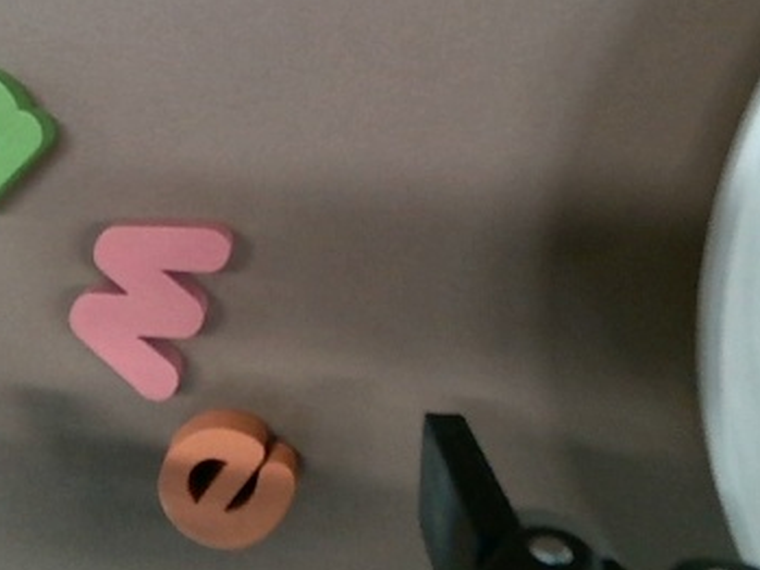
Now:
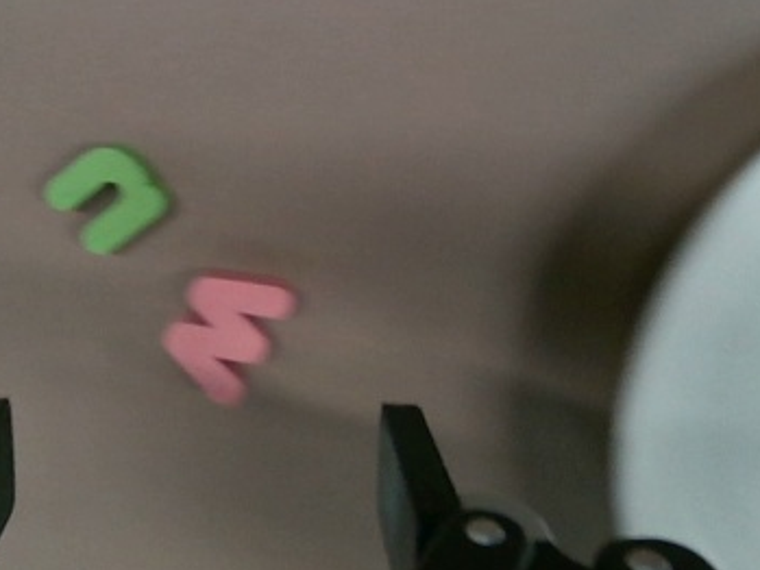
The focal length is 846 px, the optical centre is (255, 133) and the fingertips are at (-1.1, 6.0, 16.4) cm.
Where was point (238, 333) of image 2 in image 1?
[166, 299]
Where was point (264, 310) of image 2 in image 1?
[195, 263]
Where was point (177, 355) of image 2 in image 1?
[89, 339]
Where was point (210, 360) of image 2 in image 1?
[132, 340]
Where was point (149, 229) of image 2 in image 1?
[30, 172]
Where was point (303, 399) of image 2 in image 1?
[263, 380]
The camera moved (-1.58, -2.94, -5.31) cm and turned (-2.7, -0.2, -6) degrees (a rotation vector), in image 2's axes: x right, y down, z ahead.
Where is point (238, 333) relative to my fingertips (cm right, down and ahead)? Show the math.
Same point in image 1: (166, 299)
Lens distortion: small
Corrected for the turn = (166, 299) rotated by (2.7, 0.2, 6) degrees = (155, 248)
Shift in y = 248 - 333 = -85 px
Pixels from centre = 248 - 133 = 115 px
Depth = (focal length * move down - pixels from centre * move ahead) / shift = (846 * (-2.94) - 115 * (-5.31)) / (-85) = (-2487.24 - (-610.65)) / (-85) = -1876.59 / (-85) = 22.1 cm
Right of the camera = (x - centre x) * depth / focal length = (238 - 255) * 22.1 / 846 = -0.4 cm
Down from the camera = (y - centre y) * depth / focal length = (333 - 133) * 22.1 / 846 = 5.2 cm
Offset = (right, down, depth) - fingertips = (-0.4, 5.2, 22.1) - (-1.1, 6.0, 16.4) = (0.7, -0.8, 5.7) cm
Would the fingertips close on that exact spot? no
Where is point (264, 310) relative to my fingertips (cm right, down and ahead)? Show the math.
Same point in image 1: (195, 263)
Lens distortion: small
Corrected for the turn = (195, 263) rotated by (2.7, 0.2, 6) degrees = (187, 216)
Shift in y = 216 - 310 = -94 px
Pixels from centre = 216 - 133 = 83 px
Depth = (focal length * move down - pixels from centre * move ahead) / shift = (846 * (-2.94) - 83 * (-5.31)) / (-94) = (-2487.24 - (-440.73)) / (-94) = -2046.51 / (-94) = 21.8 cm
Right of the camera = (x - centre x) * depth / focal length = (264 - 255) * 21.8 / 846 = 0.2 cm
Down from the camera = (y - centre y) * depth / focal length = (310 - 133) * 21.8 / 846 = 4.6 cm
Offset = (right, down, depth) - fingertips = (0.2, 4.6, 21.8) - (-1.1, 6.0, 16.4) = (1.3, -1.4, 5.4) cm
Would the fingertips close on that exact spot? no
